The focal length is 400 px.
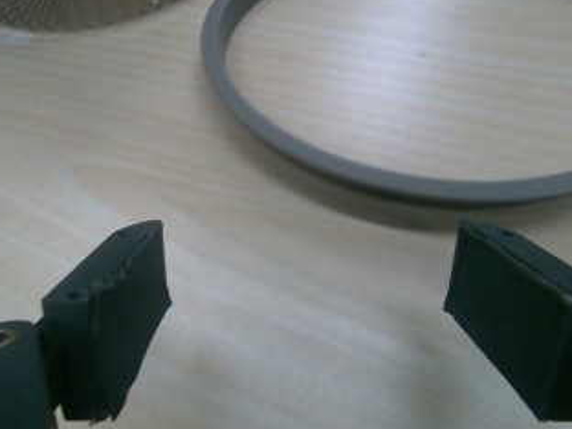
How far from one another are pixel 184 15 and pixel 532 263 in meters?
0.216

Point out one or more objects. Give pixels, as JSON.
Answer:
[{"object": "ring", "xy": [435, 182]}]

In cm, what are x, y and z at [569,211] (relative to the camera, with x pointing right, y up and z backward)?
(9.8, 0.1, -14.1)

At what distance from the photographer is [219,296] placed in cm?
12.7

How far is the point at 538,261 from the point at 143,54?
0.197 metres

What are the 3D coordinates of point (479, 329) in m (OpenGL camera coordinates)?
(0.041, -0.024, -0.085)

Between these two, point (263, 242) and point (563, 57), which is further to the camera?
point (563, 57)

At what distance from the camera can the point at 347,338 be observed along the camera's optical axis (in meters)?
0.119

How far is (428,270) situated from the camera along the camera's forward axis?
0.130m

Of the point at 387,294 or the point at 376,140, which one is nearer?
the point at 387,294

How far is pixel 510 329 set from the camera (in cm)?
7.6

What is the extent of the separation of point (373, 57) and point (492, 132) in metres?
0.066

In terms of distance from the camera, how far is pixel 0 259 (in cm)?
13.7

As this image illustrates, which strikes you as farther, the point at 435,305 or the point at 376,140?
the point at 376,140

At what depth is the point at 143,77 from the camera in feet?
0.628

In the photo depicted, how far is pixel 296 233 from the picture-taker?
0.139m

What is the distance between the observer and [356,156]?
15.8cm

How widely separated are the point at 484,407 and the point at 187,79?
0.173 metres
